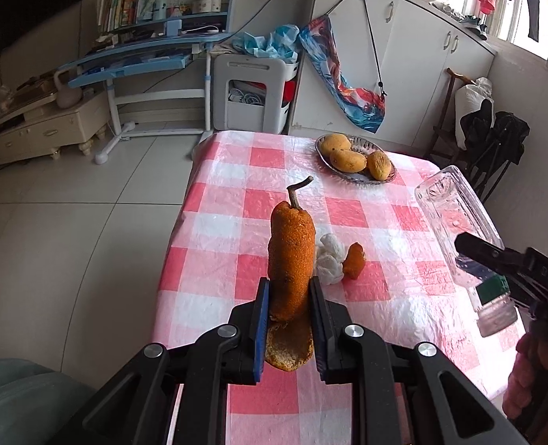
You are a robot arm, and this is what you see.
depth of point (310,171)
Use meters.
0.376
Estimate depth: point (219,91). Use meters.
1.052
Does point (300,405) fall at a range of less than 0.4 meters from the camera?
Yes
